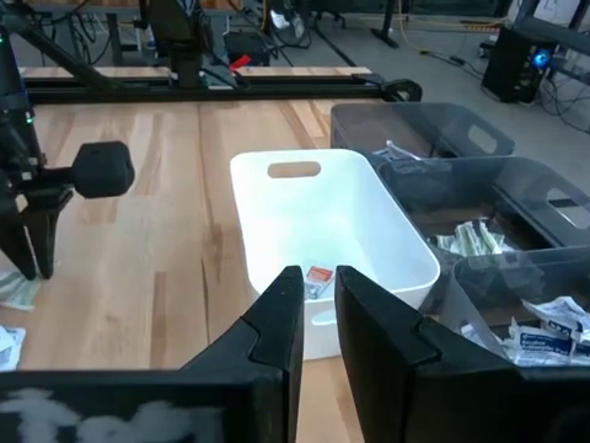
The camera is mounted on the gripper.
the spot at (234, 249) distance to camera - 40.7 centimetres.
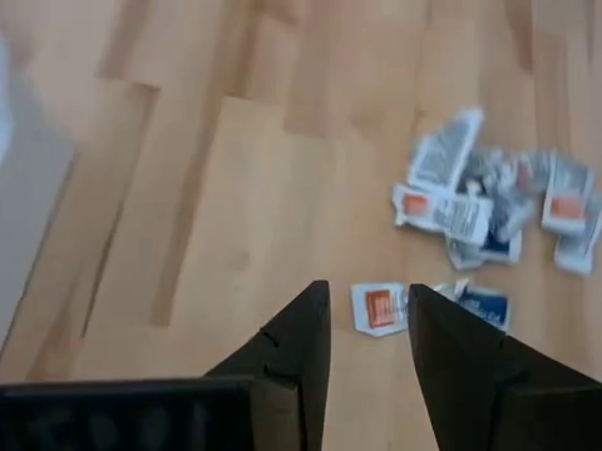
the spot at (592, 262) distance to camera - 24.6 centimetres.
